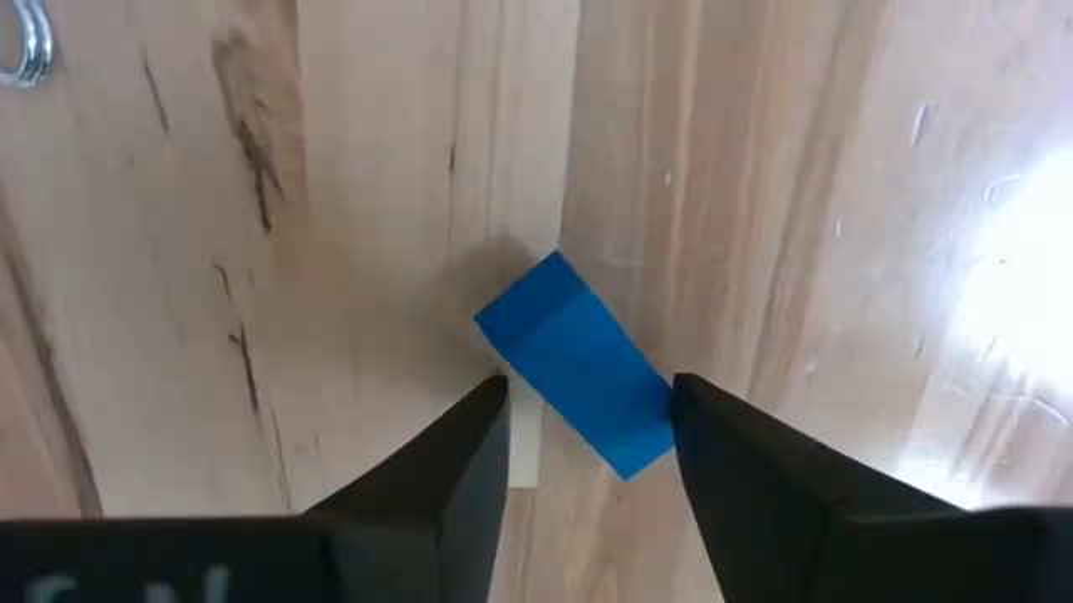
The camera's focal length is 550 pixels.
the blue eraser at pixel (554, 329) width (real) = 2 centimeters.
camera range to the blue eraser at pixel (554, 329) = 9 centimeters.
